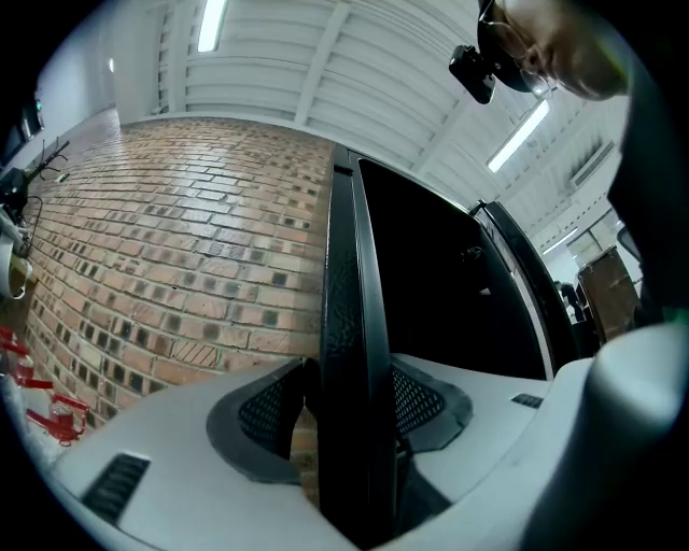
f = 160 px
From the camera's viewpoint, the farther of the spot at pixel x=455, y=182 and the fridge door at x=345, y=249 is the spot at pixel x=455, y=182.
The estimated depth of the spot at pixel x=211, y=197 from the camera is 48.2 centimetres.
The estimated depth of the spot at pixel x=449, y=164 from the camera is 165.6 centimetres.
